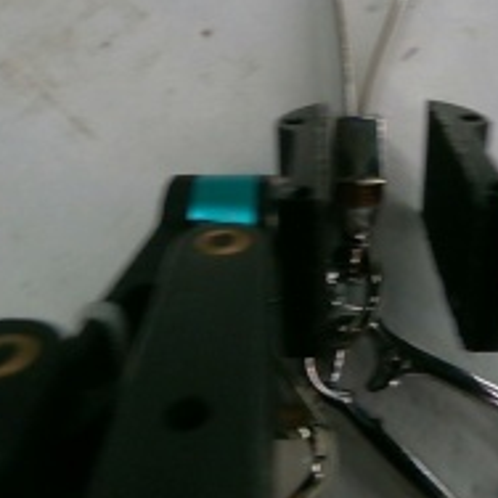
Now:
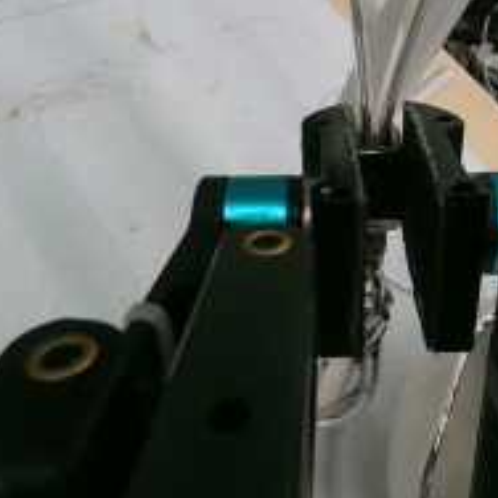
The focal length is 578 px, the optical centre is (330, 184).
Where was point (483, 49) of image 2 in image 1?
out of view
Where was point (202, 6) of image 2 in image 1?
out of view
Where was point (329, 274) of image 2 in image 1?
on the gripper
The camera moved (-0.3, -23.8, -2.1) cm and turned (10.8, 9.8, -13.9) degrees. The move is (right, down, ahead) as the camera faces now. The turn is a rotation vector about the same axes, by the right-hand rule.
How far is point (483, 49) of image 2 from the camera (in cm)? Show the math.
Same point in image 1: out of view, so can't triangulate
Depth ≈ 147.8 cm
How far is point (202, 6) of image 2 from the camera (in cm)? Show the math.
Same point in image 1: out of view, so can't triangulate
Depth ≈ 35.6 cm
